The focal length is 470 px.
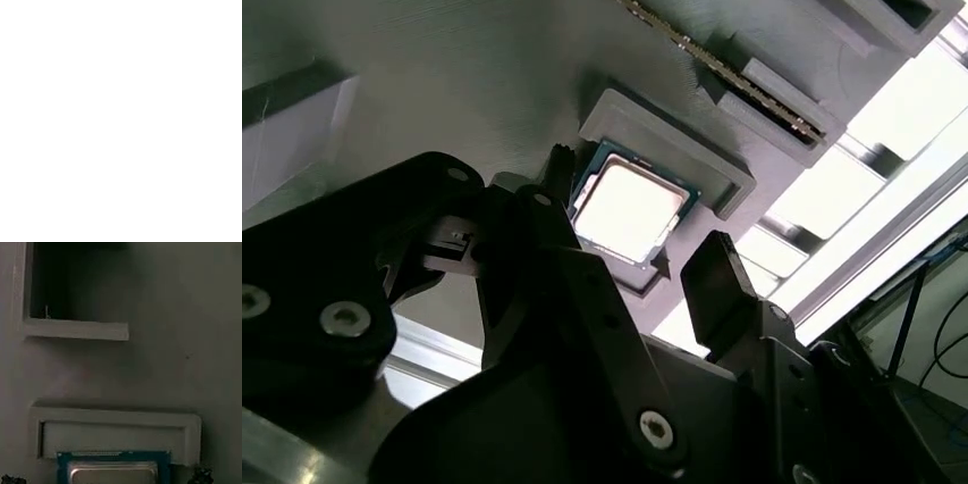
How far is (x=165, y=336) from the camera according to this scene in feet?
0.563

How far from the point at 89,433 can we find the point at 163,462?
0.026 metres

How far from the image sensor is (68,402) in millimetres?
170

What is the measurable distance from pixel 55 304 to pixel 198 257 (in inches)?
2.16

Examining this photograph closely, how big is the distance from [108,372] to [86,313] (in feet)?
0.074

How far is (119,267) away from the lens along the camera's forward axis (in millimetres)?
169

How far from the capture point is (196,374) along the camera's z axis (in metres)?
0.173

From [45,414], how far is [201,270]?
0.075 meters

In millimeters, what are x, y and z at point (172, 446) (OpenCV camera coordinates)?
(17, 28, 164)

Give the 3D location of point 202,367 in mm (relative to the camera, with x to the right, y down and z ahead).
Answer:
(29, 1, 173)

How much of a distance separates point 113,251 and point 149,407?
58mm

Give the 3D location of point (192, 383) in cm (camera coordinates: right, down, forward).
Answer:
(2.5, 0.7, 17.3)

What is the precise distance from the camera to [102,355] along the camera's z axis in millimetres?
170

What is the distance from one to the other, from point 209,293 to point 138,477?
69 millimetres

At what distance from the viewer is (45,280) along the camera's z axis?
153 millimetres

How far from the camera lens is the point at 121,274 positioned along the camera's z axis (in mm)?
169

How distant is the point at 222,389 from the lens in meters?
0.174

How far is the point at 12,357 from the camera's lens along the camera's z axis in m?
0.167
